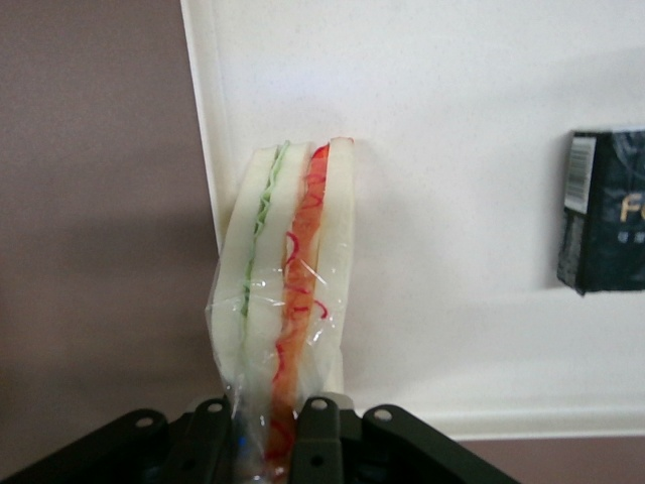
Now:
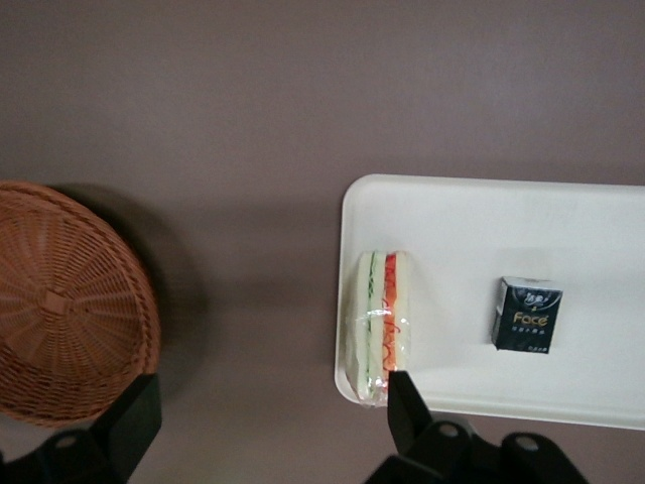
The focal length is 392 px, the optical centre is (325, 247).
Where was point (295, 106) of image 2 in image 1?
out of view
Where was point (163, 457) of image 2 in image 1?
out of view
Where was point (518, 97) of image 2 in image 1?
out of view
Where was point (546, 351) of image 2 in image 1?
out of view
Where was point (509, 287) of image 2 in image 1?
[603, 138]
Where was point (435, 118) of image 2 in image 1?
out of view
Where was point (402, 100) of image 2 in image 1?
out of view
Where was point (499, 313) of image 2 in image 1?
[576, 211]
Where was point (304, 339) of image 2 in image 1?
[174, 329]
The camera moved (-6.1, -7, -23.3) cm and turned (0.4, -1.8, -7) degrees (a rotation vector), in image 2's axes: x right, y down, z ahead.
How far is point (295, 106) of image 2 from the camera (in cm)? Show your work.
Same point in image 1: out of view, so can't triangulate
Estimated depth ≈ 39.1 cm
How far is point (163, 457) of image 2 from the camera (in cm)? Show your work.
Same point in image 1: out of view, so can't triangulate
Estimated depth ≈ 52.8 cm
